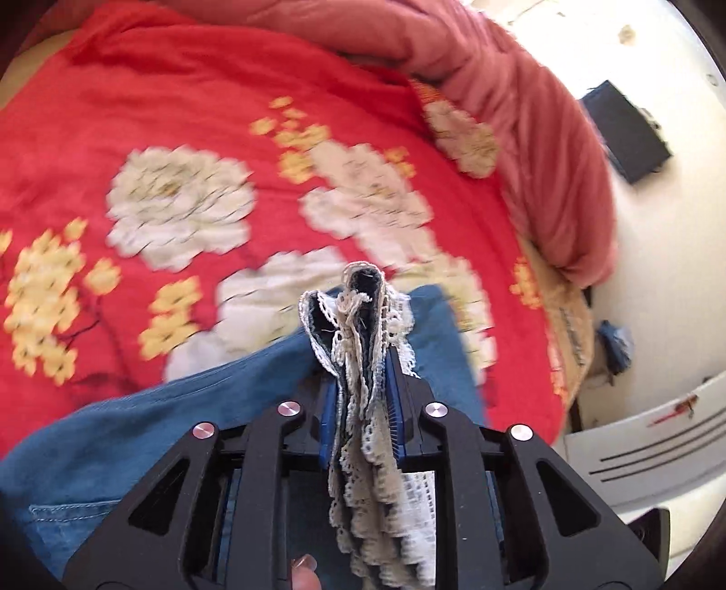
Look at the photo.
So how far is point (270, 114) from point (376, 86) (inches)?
Around 7.6in.
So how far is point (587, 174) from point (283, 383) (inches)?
Around 24.8in.
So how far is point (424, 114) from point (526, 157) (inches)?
Around 10.5in.
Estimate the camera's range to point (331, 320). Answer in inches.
Around 4.6in.
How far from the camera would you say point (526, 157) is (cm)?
Around 47.5cm.
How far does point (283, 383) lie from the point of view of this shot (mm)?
Around 127mm.
